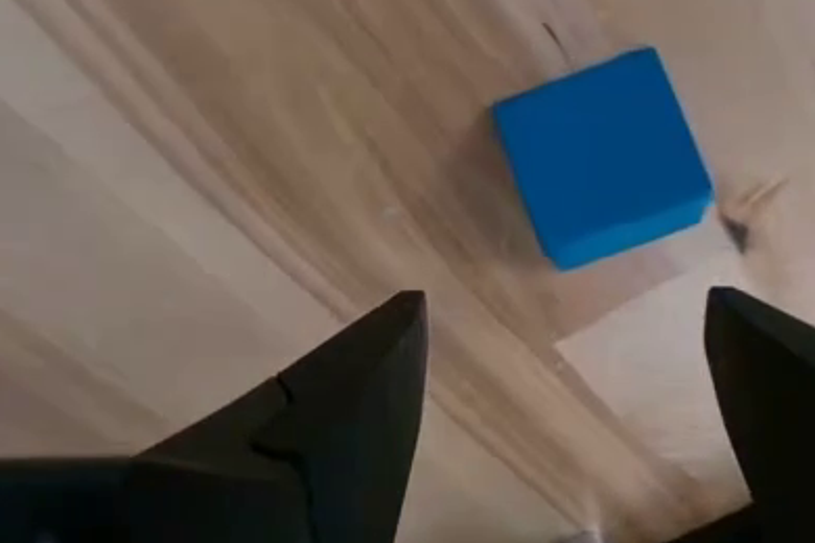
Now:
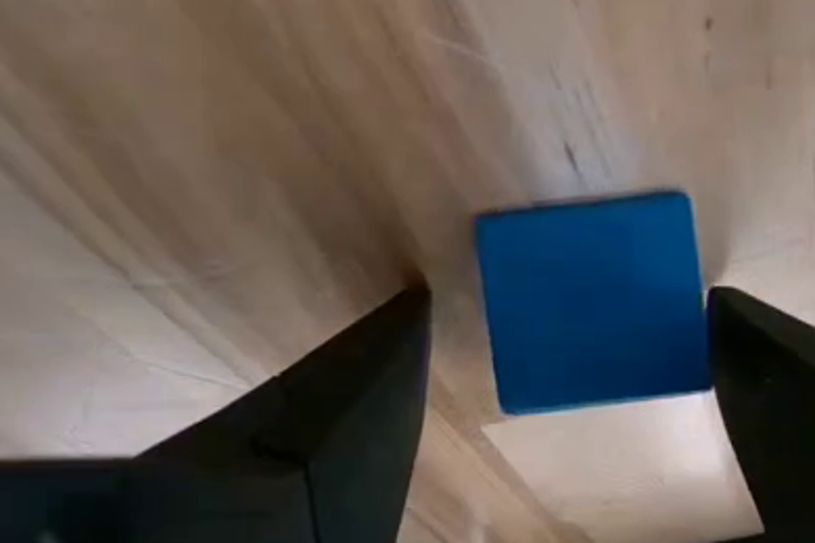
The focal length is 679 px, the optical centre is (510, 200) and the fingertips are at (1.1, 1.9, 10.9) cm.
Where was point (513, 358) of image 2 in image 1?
[552, 223]
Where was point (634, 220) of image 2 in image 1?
[616, 80]
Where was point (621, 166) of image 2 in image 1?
[591, 33]
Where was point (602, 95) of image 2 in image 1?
out of view
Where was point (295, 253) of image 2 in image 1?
[360, 171]
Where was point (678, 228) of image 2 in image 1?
[654, 81]
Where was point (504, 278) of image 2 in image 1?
[529, 158]
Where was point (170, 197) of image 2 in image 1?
[260, 135]
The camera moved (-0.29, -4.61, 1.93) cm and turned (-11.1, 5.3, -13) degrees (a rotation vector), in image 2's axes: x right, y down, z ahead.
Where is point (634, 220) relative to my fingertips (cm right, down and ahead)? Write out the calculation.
Same point in image 1: (616, 80)
Lens distortion: small
Without the rotation = (616, 80) rotated by (11.1, -5.3, 13) degrees = (597, -37)
Disparity in y = -37 - 220 = -257 px
Pixels from centre = -37 - 200 = -237 px
Depth = (focal length * move down - pixels from centre * move ahead) / disparity = (679 * (-4.61) - (-237) * 1.93) / (-257) = (-3130.19 - (-457.41)) / (-257) = -2672.78 / (-257) = 10.4 cm
Right of the camera = (x - centre x) * depth / focal length = (634 - 510) * 10.4 / 679 = 1.9 cm
Down from the camera = (y - centre y) * depth / focal length = (220 - 200) * 10.4 / 679 = 0.3 cm
From the fingertips = (right, down, depth) - fingertips = (1.9, 0.3, 10.4) - (1.1, 1.9, 10.9) = (0.8, -1.6, -0.5) cm
If I closed now, would that point be between the fingertips? maybe
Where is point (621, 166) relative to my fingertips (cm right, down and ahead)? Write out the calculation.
Same point in image 1: (591, 33)
Lens distortion: small
Without the rotation = (591, 33) rotated by (11.1, -5.3, 13) degrees = (584, -95)
Disparity in y = -95 - 166 = -261 px
Pixels from centre = -95 - 200 = -295 px
Depth = (focal length * move down - pixels from centre * move ahead) / disparity = (679 * (-4.61) - (-295) * 1.93) / (-261) = (-3130.19 - (-569.35)) / (-261) = -2560.84 / (-261) = 9.8 cm
Right of the camera = (x - centre x) * depth / focal length = (621 - 510) * 9.8 / 679 = 1.6 cm
Down from the camera = (y - centre y) * depth / focal length = (166 - 200) * 9.8 / 679 = -0.5 cm
From the fingertips = (right, down, depth) - fingertips = (1.6, -0.5, 9.8) - (1.1, 1.9, 10.9) = (0.5, -2.4, -1.1) cm
If I closed now, would that point be between the fingertips? no
